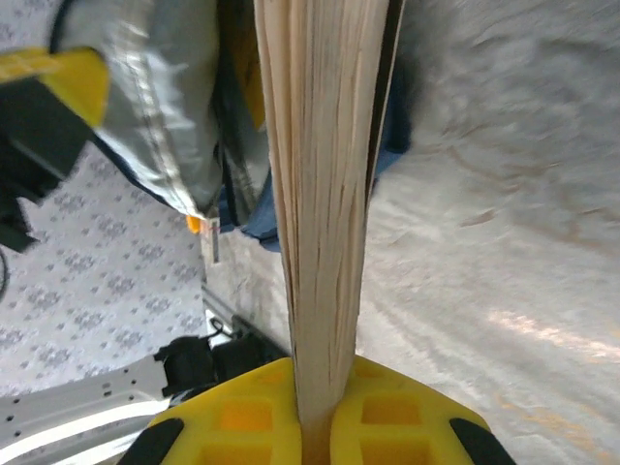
| the spot at [407, 219] depth beyond the spot at [563, 308] | 8.7 centimeters. |
| the spot at [449, 341] distance from lens | 26.5 centimeters. |
| 3D distance between the navy book at [325, 194] and the spot at [495, 189] | 19.4 centimeters. |
| the navy book at [325, 194] z-depth | 5.9 centimeters. |
| distance between the spot at [424, 425] and the spot at [407, 219] | 23.0 centimeters. |
| the spot at [495, 189] observed depth | 22.1 centimeters. |
| the spot at [262, 346] or the spot at [424, 425] farther away | The spot at [262, 346]. |
